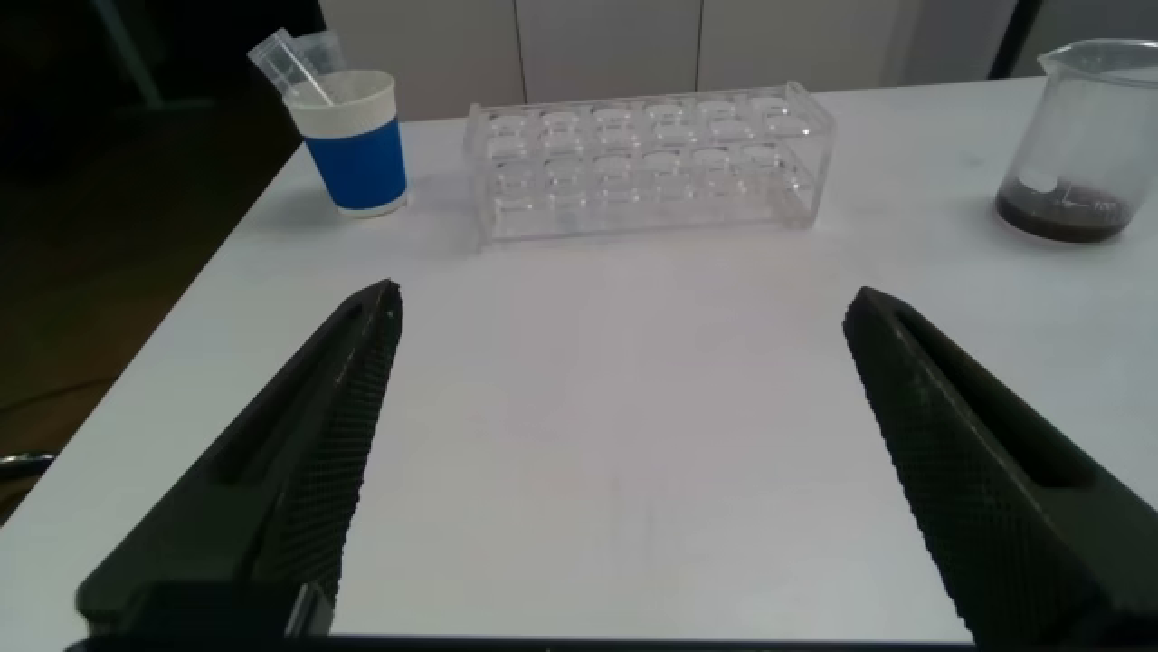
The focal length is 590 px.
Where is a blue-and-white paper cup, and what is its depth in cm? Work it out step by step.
Pixel: (348, 129)
Edges: (337, 74), (355, 214)
Size in the image = √((355 − 337)² + (214 − 74)²) = 141 px
Actual size ≈ 10.5 cm
Distance = focal length × actual size / size in the image = 590 × 10.5 / 141 = 43.9 cm
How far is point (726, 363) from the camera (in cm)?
31.4
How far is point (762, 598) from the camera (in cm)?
21.9
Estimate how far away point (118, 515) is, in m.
0.268
